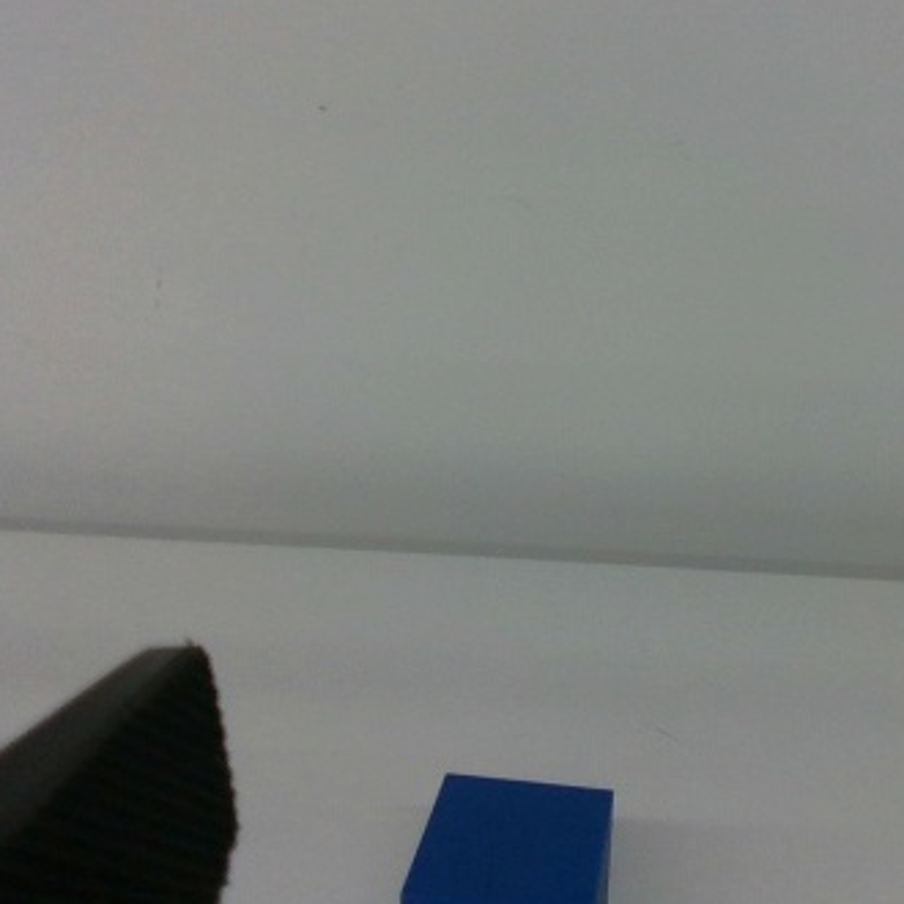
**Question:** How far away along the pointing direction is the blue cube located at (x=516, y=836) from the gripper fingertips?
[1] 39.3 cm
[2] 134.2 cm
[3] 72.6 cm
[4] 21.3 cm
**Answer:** [4]

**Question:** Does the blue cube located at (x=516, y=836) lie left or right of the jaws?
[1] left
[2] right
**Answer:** [1]

